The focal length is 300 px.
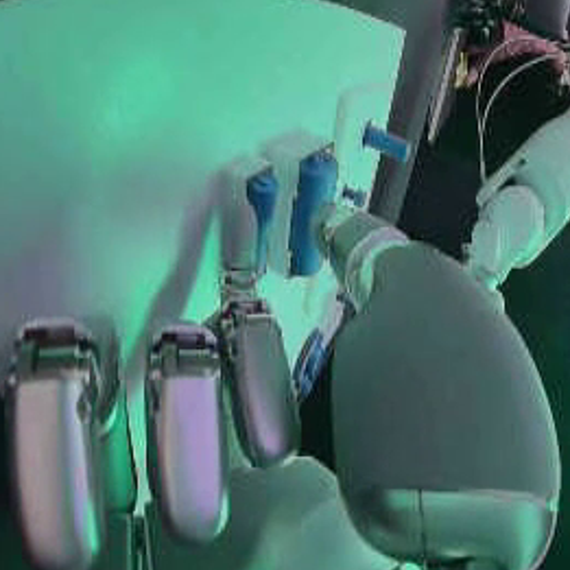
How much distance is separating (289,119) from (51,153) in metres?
0.12

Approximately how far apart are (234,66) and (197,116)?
2.5 centimetres

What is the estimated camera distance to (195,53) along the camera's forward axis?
3.60 inches

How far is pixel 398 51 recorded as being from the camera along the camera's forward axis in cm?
26.7

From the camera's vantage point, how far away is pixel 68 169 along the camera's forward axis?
0.231 feet

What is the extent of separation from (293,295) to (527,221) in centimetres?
32.0

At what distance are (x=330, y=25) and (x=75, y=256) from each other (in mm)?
168

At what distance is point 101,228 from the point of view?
0.285ft

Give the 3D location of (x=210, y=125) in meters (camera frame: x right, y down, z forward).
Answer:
(-0.031, -0.052, 0.112)

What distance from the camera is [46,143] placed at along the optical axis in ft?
0.20

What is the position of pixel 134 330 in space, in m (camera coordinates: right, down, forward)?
(-0.064, 0.015, 0.114)

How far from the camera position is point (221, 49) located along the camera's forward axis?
10.0 cm

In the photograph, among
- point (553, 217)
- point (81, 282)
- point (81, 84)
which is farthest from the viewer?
point (553, 217)

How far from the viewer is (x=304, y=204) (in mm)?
157

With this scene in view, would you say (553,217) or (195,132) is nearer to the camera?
(195,132)

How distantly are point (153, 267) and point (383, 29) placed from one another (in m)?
0.25

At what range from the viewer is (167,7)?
0.07 m

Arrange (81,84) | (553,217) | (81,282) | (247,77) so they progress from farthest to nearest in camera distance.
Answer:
(553,217) → (247,77) → (81,282) → (81,84)

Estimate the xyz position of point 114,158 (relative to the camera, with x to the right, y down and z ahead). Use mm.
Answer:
(-55, -33, 82)

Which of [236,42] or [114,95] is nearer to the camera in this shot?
[114,95]

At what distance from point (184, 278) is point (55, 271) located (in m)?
0.06

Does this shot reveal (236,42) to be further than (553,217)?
No

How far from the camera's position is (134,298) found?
0.11 m
